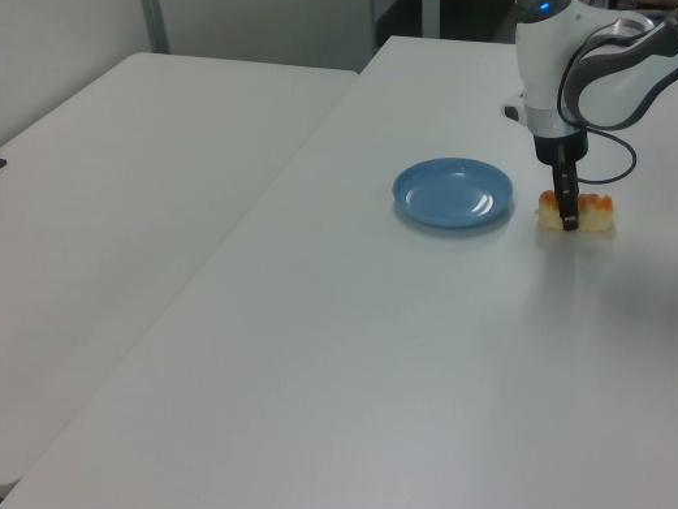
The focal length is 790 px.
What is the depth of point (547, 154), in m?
1.146
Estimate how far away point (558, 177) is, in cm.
116.0
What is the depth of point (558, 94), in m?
1.071
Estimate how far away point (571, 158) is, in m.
1.139
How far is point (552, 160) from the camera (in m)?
1.148
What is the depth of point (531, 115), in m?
1.113
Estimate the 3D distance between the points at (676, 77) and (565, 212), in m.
0.301
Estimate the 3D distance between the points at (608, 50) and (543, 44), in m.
0.093
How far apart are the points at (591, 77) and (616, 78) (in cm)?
2.9
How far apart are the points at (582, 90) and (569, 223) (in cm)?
29.7
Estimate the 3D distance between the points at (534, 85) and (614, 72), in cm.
15.2
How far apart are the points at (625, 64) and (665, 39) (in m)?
0.051
